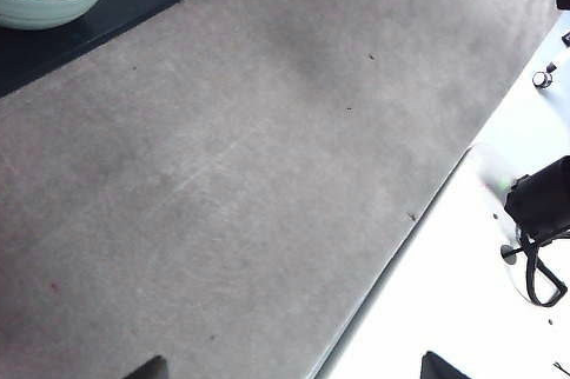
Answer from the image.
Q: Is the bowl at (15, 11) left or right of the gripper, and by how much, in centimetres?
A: 15.1 cm to the left or so.
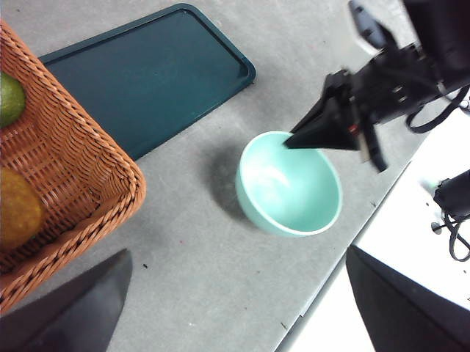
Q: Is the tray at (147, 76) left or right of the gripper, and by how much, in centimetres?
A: 12.0 cm to the left or so.
